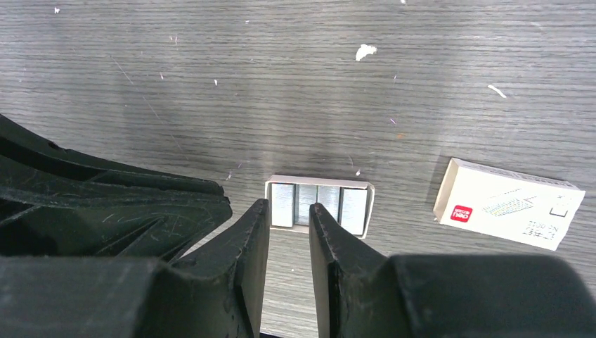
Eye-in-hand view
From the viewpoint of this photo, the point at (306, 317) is twenty-one centimetres away.
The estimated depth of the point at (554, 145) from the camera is fourteen centimetres.
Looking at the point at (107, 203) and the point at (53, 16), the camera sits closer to the point at (107, 203).
